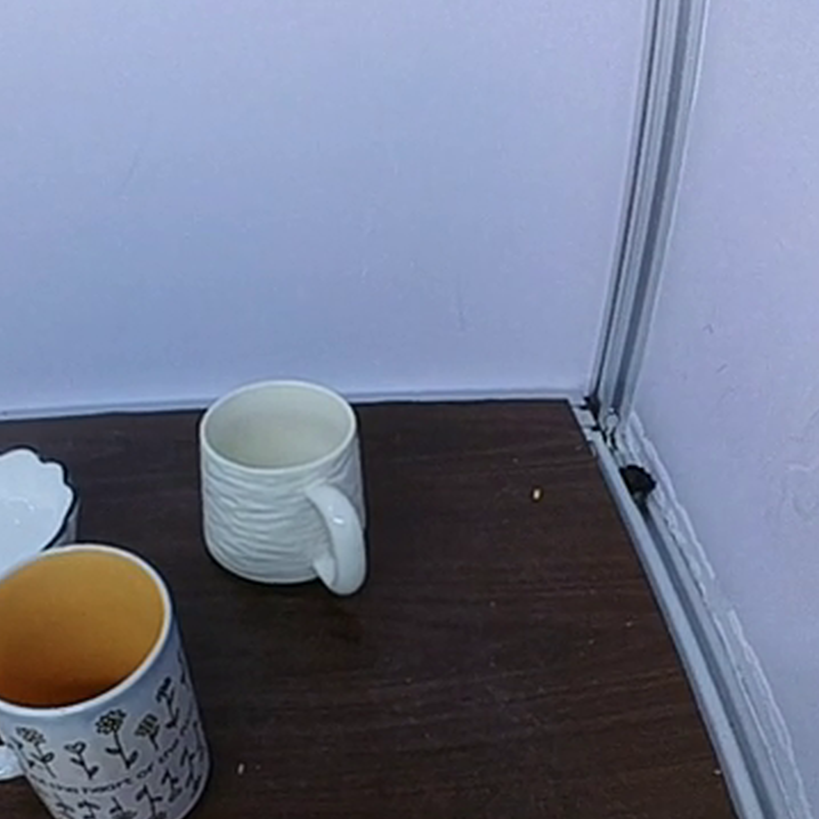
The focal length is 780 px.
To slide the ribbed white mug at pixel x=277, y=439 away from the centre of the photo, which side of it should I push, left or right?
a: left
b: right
b
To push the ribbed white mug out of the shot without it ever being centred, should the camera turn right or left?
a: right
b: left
a
